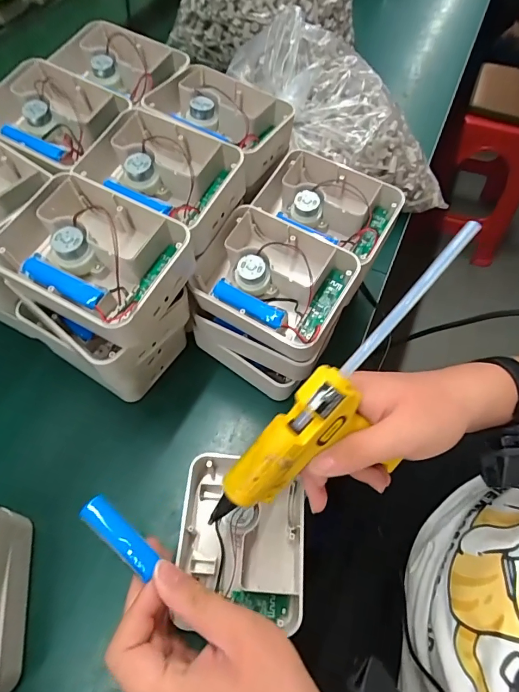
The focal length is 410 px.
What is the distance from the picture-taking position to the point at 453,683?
0.321 meters

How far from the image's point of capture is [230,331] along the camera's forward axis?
0.371m

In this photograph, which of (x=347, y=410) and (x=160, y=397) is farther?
(x=160, y=397)

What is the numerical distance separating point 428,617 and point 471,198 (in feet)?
5.397

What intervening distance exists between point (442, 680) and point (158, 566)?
25.6 cm

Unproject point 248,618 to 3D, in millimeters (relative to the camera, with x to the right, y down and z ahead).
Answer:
(-7, 175, 262)

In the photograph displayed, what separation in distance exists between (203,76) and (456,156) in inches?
45.66

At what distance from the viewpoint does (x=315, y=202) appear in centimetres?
39.5

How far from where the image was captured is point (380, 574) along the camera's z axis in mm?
532

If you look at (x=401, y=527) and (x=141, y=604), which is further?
(x=401, y=527)

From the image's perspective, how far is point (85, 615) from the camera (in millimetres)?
368

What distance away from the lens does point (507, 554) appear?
332 millimetres

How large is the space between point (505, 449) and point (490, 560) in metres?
0.106

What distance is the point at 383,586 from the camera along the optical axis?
526mm

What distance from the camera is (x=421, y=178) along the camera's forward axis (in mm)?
536

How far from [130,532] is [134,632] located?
5.7cm

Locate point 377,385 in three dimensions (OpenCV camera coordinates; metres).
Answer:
(0.086, 0.029, 0.298)

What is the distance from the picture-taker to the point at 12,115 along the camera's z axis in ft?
1.270

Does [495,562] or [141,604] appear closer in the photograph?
[141,604]

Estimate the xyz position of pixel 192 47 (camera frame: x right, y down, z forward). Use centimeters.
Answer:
(-11.0, -48.8, 66.8)

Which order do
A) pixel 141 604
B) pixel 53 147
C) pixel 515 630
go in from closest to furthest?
1. pixel 141 604
2. pixel 515 630
3. pixel 53 147

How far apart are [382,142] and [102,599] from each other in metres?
0.564

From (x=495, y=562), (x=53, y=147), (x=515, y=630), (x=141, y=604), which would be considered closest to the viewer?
(x=141, y=604)
